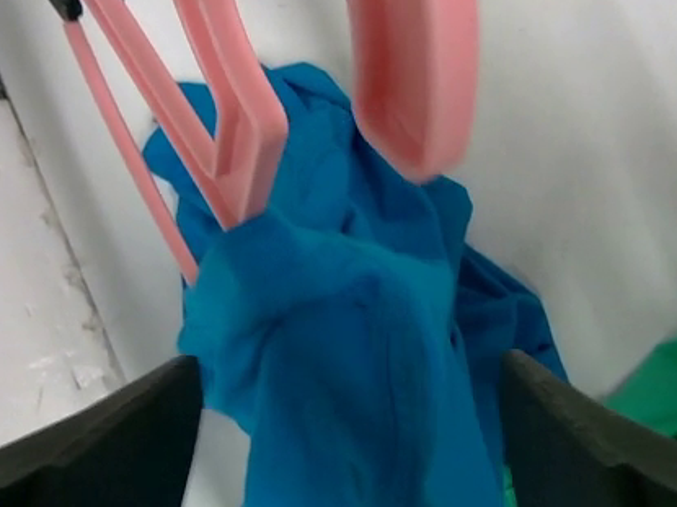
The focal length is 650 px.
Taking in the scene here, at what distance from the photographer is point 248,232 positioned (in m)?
0.16

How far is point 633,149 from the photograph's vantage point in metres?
0.49

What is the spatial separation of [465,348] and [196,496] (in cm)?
20.9

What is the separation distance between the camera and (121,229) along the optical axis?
448 mm

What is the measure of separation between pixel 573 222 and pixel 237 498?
0.31 metres

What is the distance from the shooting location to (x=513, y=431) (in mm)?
131

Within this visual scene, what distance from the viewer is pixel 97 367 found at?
435 millimetres

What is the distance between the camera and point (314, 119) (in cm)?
42.1

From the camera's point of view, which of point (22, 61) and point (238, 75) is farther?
point (22, 61)

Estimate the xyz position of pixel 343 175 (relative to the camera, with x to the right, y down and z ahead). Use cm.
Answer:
(0.3, -4.9, 40.7)

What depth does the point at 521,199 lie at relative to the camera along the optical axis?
1.567ft

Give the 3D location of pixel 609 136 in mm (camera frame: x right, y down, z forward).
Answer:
(209, -91, 490)

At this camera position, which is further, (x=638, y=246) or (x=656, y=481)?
(x=638, y=246)

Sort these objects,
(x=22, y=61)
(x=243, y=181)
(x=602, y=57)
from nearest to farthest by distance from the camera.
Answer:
(x=243, y=181)
(x=22, y=61)
(x=602, y=57)

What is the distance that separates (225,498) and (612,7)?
469 millimetres

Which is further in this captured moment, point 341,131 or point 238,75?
point 341,131

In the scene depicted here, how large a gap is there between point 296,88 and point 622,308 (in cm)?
28.8

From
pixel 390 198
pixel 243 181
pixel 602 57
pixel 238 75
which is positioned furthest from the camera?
pixel 602 57

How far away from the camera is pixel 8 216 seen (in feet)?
1.45

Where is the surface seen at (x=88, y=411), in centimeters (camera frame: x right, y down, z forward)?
(-4.1, 2.6, 10.7)

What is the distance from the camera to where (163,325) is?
443 millimetres

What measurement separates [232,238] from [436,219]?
277mm
